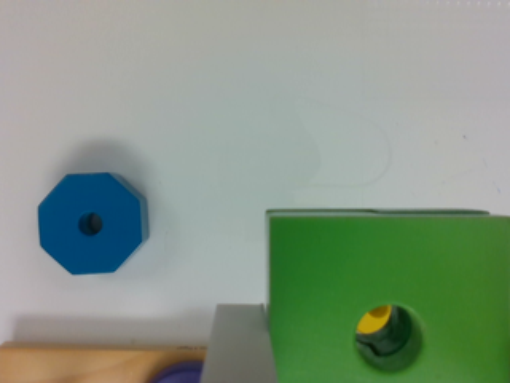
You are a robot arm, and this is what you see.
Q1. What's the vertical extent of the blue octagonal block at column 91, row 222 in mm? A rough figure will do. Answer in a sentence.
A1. Its top is 28 millimetres up.

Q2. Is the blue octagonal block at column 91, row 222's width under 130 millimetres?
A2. yes

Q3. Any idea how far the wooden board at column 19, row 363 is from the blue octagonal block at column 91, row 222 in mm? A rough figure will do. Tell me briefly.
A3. Around 110 millimetres, point to point.

